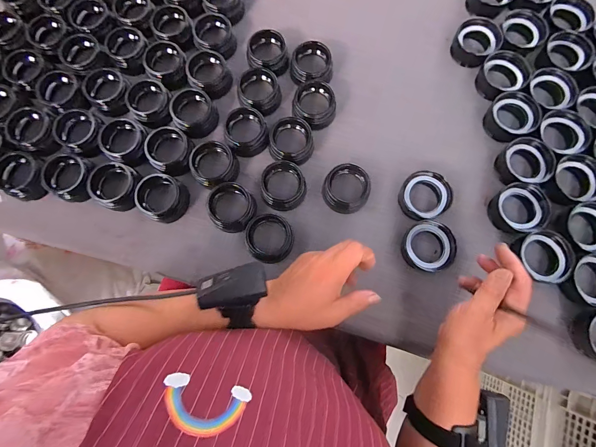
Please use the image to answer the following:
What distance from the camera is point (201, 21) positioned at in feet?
1.569

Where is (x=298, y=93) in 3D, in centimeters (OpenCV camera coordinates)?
(0.1, -19.1, 44.7)

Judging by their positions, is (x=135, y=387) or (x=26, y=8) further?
(x=26, y=8)

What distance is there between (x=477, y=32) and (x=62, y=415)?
26.52 inches

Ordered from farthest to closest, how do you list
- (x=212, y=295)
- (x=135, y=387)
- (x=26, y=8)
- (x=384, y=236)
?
(x=26, y=8)
(x=384, y=236)
(x=212, y=295)
(x=135, y=387)

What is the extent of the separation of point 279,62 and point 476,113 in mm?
322

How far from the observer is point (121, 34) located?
0.470 m

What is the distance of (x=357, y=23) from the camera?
508 mm

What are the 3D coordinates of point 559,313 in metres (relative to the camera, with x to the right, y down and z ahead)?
(0.359, 0.123, 0.419)

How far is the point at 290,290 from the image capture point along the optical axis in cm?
32.6

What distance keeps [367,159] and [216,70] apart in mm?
273

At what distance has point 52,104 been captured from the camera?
47.1 centimetres

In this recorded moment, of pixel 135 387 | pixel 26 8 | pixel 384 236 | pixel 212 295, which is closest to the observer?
pixel 135 387

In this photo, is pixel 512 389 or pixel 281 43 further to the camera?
pixel 512 389

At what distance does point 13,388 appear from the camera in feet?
0.689

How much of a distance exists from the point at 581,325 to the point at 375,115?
401 millimetres

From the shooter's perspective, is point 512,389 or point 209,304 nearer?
point 209,304

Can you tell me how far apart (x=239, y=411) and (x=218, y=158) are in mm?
334

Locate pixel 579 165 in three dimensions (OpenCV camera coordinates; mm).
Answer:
(411, -84, 446)

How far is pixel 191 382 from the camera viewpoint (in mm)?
230

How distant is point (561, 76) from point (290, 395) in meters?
0.576

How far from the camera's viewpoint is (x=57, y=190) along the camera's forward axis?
434 millimetres

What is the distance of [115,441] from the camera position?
0.615ft
